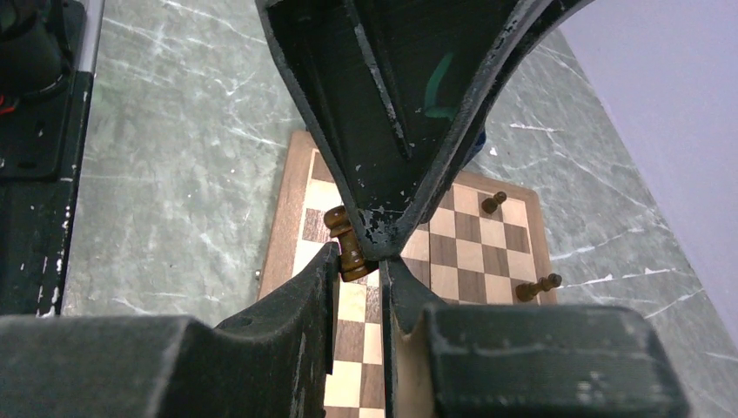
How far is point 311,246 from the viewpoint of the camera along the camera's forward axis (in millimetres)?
318

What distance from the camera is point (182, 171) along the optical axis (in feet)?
1.100

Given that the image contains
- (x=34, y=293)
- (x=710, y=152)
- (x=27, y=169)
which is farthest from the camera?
(x=710, y=152)

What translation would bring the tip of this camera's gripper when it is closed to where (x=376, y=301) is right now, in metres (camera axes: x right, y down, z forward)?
(0.006, 0.060, 0.166)

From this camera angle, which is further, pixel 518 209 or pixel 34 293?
pixel 518 209

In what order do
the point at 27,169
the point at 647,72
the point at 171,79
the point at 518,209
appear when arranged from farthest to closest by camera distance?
the point at 647,72 > the point at 518,209 > the point at 171,79 > the point at 27,169

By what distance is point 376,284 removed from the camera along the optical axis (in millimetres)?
322

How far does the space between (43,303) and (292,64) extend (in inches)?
11.03

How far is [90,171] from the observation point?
1.012 ft

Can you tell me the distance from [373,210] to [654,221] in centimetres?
57.9

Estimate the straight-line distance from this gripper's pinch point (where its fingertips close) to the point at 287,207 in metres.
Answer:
0.192

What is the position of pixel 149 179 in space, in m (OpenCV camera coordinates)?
(-0.195, -0.024, 0.322)

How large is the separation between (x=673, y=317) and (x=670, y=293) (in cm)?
3.4

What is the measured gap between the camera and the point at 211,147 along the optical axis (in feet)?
1.166

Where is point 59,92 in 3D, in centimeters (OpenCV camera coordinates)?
(-27.0, -9.8, 31.9)

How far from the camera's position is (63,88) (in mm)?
322

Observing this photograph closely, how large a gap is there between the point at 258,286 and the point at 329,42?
233mm

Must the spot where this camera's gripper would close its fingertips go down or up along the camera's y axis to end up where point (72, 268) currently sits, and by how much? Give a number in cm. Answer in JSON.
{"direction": "down", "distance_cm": 2.6}

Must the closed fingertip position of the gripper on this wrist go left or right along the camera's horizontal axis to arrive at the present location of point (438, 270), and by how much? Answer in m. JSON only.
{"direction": "right", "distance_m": 0.063}

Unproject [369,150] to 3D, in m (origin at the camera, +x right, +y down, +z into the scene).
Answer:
(-0.002, -0.017, 0.113)

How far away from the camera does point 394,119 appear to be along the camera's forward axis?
0.106 m

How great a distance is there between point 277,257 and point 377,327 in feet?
0.324

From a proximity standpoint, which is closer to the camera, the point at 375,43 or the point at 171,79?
the point at 375,43

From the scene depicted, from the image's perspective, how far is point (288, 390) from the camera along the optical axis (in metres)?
0.062

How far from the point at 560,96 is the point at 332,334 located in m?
0.613

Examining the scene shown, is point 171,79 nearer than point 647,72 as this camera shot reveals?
Yes

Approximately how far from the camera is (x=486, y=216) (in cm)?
39.8
